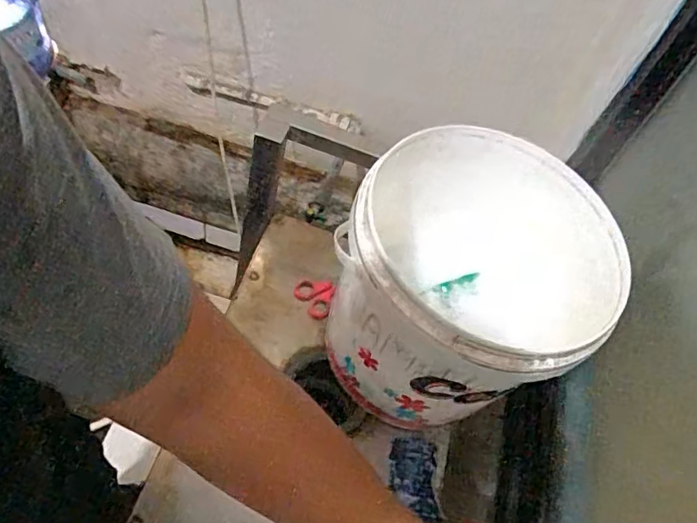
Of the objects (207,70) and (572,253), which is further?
(207,70)

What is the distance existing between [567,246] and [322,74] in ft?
2.198

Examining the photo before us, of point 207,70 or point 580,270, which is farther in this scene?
point 207,70

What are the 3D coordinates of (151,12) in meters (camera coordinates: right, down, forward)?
(-0.396, -0.500, 1.101)

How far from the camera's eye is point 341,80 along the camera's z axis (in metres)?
1.170

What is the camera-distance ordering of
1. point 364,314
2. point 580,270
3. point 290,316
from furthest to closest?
point 290,316 > point 580,270 > point 364,314

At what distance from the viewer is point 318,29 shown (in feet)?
3.661

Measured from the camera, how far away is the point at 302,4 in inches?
42.05

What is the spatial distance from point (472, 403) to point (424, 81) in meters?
0.739

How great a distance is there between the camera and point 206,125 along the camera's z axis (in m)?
1.289

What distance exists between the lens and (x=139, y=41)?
45.81 inches

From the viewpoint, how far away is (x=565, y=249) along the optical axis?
72.3 centimetres

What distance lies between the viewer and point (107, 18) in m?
1.131

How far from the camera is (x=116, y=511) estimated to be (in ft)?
2.613

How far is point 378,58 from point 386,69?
3.4cm

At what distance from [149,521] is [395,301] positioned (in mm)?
408

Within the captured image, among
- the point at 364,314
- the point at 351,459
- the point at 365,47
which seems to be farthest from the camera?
the point at 365,47

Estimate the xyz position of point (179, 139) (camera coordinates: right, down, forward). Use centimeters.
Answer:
(-40.8, -29.6, 133.0)

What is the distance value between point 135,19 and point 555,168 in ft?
2.945

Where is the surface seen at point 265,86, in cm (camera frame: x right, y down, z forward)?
(-17.8, -37.3, 117.9)

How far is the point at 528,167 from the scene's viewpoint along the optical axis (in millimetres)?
703

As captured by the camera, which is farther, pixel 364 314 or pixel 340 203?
pixel 340 203

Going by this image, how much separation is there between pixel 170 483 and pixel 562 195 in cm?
60.3
